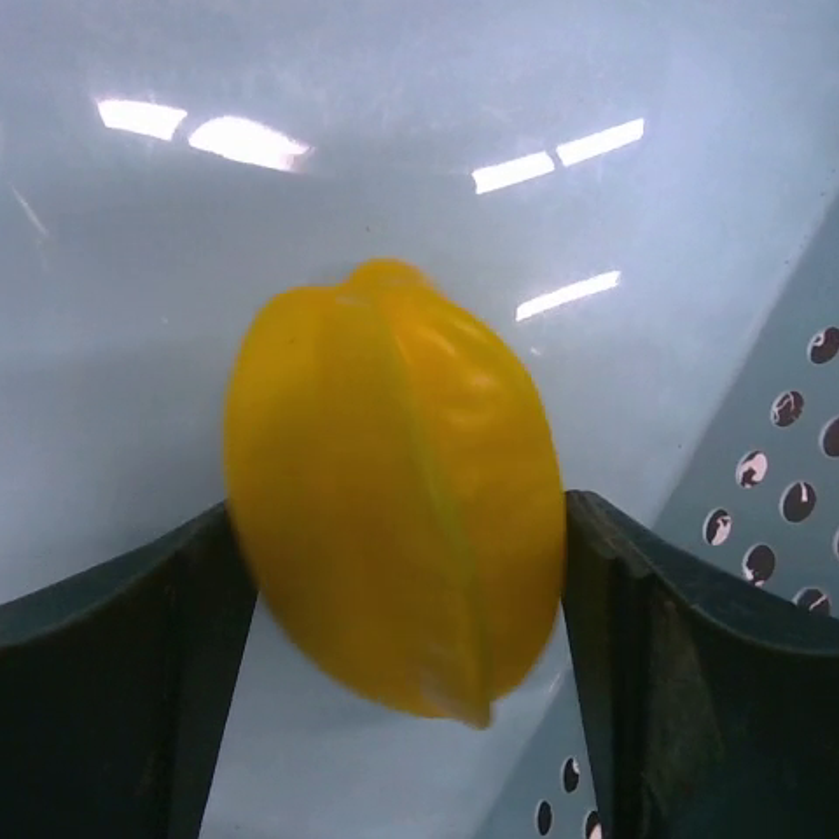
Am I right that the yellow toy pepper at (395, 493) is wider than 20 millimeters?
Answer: yep
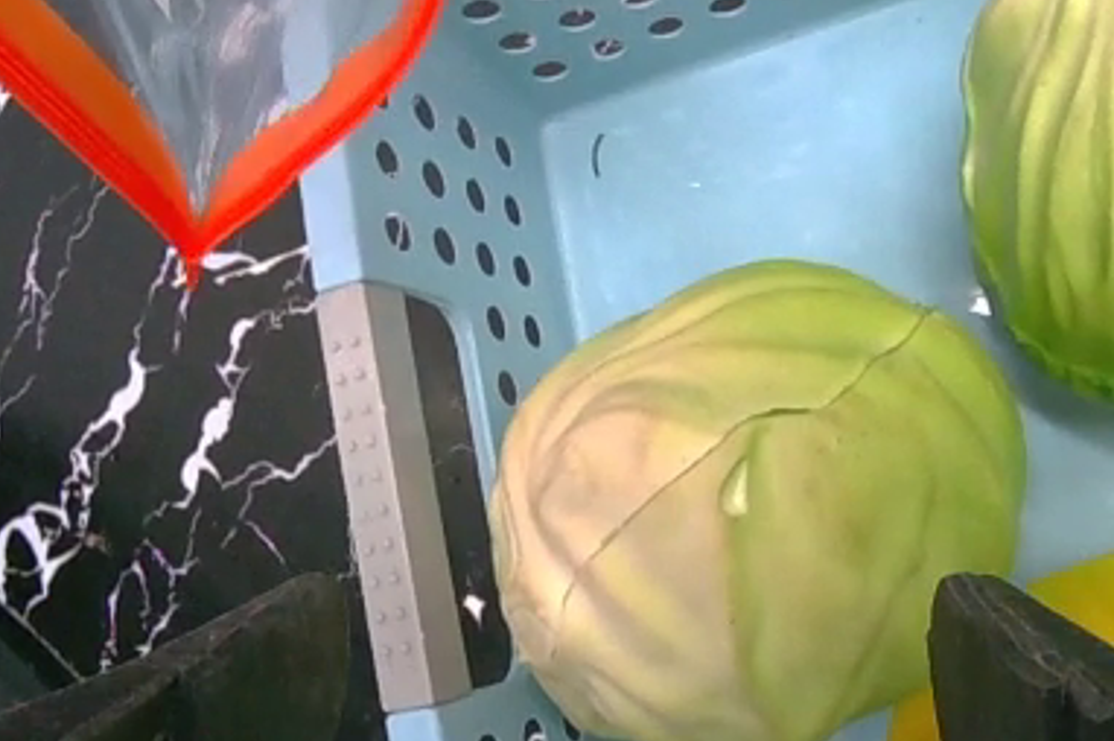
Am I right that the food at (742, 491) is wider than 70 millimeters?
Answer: yep
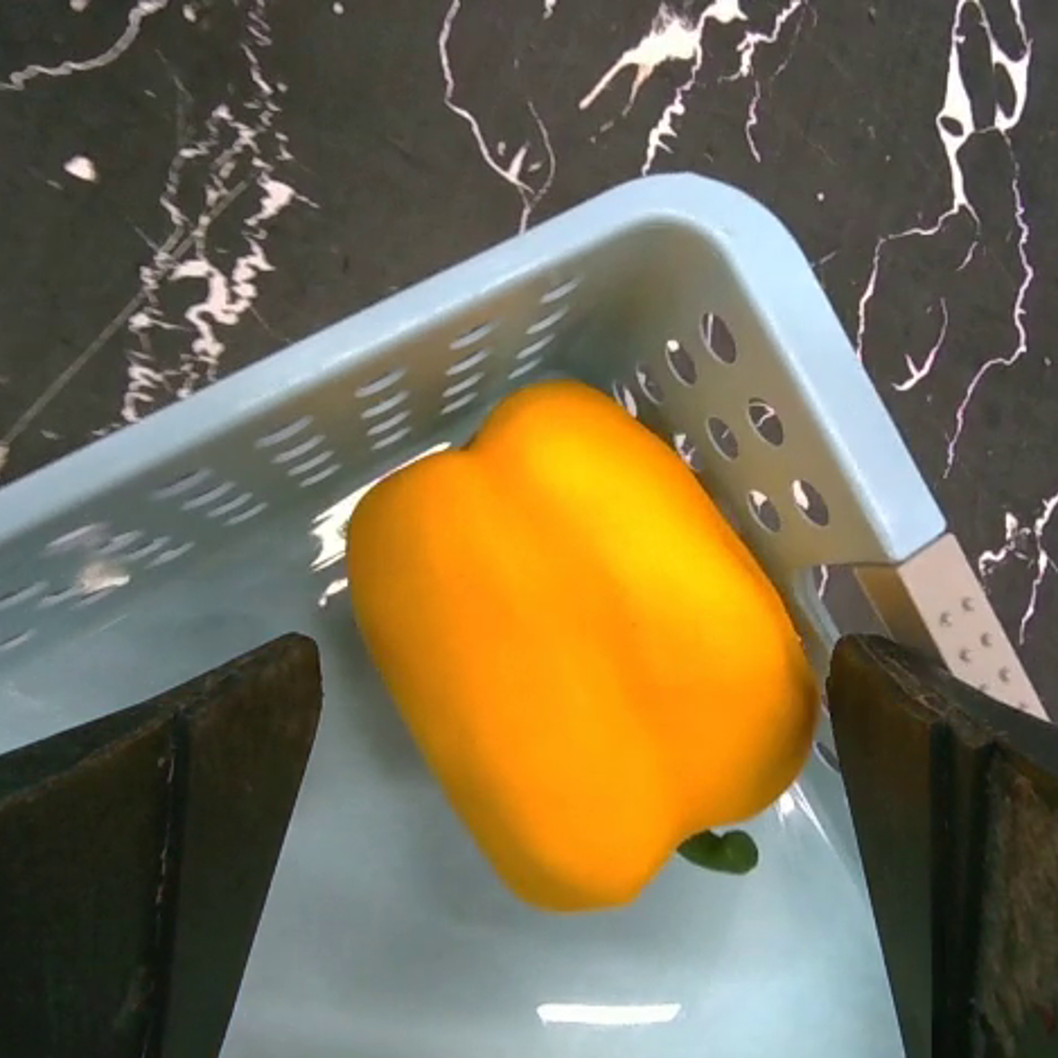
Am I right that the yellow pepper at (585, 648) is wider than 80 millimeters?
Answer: nope
